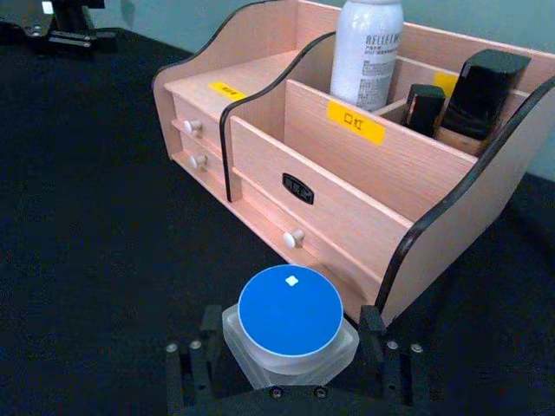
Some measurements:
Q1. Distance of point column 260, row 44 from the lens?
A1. 0.373 meters

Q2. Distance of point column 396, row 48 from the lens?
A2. 0.234 meters

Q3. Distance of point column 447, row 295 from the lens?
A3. 0.242 meters

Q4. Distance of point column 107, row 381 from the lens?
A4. 0.201 meters

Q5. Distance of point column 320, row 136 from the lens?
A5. 0.274 meters

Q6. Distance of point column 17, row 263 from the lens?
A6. 0.266 meters

